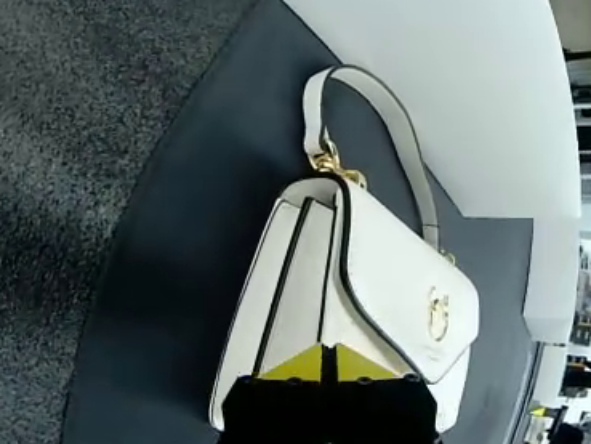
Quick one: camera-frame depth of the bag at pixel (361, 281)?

13.6 cm

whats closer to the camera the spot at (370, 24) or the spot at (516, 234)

the spot at (370, 24)

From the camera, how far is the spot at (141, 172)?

13.8 cm

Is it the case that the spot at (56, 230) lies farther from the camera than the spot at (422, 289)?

no

